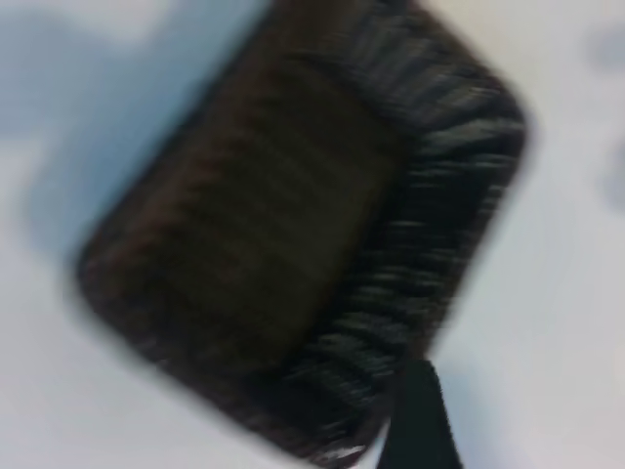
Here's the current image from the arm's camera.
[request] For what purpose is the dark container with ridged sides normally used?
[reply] It is normally used for holding or storing items.
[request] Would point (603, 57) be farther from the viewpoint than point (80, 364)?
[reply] Yep.
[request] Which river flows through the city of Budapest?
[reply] The Danube flows through the city of Budapest.
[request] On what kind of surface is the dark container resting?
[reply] The dark container is resting on a pale surface with bluish patches.
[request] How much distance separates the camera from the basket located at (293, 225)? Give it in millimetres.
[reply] 362 millimeters.
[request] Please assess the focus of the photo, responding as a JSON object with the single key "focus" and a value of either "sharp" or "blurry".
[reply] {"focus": "blurry"}
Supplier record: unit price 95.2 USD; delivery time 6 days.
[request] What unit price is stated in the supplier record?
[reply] 95.2 USD
